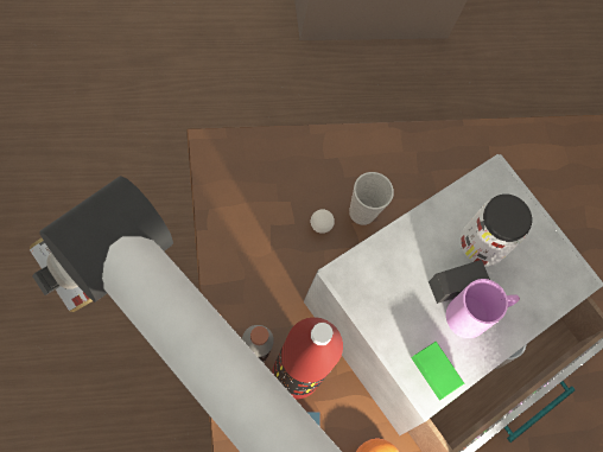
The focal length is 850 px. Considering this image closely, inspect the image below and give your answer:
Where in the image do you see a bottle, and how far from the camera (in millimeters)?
(259,341), 1409 millimeters

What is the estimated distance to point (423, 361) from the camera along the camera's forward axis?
4.431ft

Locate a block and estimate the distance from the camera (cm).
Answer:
(437, 370), 134.8 cm

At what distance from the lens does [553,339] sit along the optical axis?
1594 millimetres

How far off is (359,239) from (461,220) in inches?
9.02

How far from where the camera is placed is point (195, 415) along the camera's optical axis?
210.0 centimetres

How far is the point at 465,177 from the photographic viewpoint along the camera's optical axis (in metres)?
1.509

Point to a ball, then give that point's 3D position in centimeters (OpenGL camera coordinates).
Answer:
(322, 221), at (3.9, 0.9, -158.5)

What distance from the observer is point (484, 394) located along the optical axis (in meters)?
1.539

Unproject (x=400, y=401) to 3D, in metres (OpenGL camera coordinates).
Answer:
(0.164, -0.290, -1.394)

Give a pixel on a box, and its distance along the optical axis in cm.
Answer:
(456, 280), 138.4 cm

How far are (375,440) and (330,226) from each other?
1.326 ft

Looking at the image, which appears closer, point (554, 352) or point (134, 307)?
point (134, 307)

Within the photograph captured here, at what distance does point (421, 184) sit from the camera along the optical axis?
66.46 inches

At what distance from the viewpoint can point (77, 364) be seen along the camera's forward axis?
211.0cm

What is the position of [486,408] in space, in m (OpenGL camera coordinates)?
(0.336, -0.333, -1.529)

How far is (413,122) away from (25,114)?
44.68 inches

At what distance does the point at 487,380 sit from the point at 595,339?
209mm

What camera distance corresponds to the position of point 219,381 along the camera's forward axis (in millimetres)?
821
